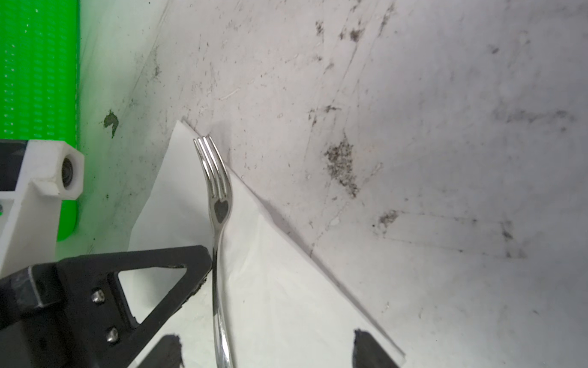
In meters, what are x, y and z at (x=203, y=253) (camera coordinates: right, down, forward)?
(-0.058, 0.041, 0.177)

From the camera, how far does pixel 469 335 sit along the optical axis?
12.4 centimetres

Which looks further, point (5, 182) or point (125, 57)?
point (125, 57)

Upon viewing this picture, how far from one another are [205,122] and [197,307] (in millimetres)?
127

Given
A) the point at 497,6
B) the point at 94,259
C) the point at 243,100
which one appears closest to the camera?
the point at 497,6

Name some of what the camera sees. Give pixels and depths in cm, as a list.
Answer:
- green plastic basket [7, 67]: 24.9 cm
- silver fork [218, 245]: 19.3 cm
- white paper napkin [283, 312]: 16.8 cm

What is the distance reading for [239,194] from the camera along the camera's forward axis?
0.610 feet

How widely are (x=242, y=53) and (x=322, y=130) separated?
79 mm

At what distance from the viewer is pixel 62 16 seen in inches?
11.86

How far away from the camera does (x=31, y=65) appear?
27.0 centimetres

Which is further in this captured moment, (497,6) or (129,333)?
(129,333)

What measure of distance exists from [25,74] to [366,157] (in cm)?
34.2

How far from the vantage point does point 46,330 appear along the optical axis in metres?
0.123

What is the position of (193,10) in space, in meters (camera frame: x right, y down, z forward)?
(-0.078, -0.125, 0.214)

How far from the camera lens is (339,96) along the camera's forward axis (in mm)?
153

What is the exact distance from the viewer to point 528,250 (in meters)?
0.115

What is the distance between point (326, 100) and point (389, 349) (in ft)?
0.386

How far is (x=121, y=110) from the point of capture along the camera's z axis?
269mm
